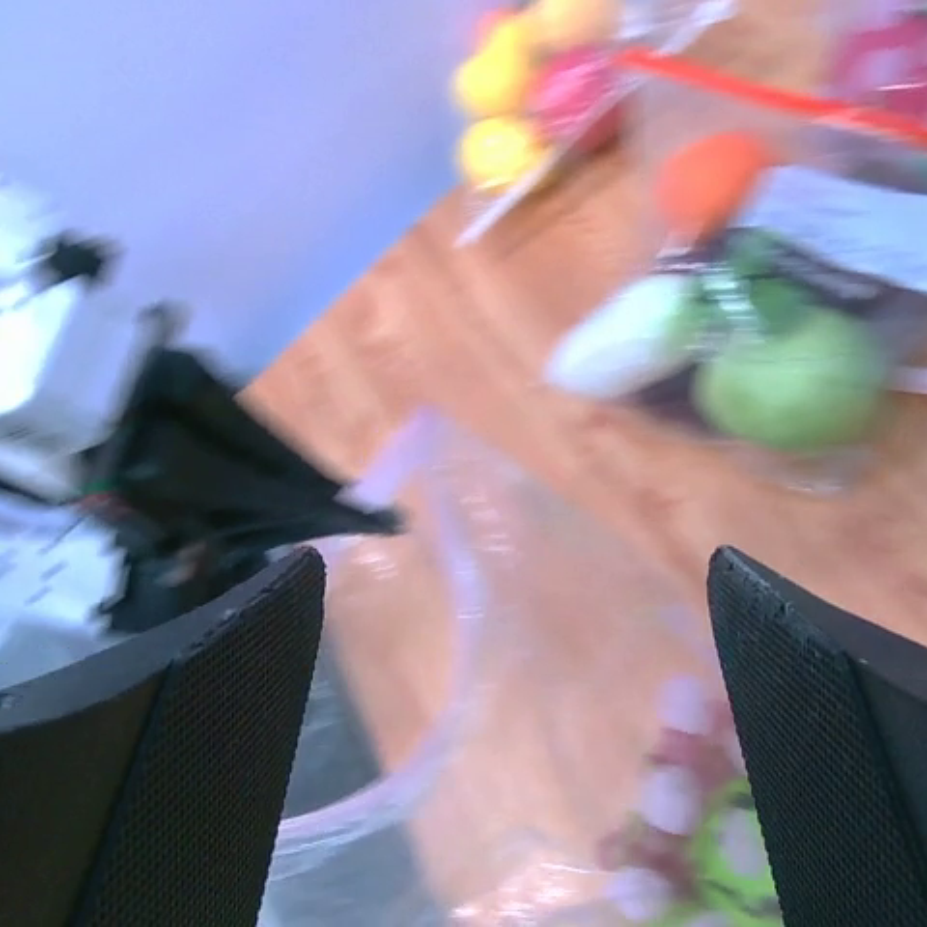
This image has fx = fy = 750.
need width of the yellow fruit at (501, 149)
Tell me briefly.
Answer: Around 7.2cm, I'd say.
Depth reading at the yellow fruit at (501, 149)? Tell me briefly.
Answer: 63.1cm, roughly.
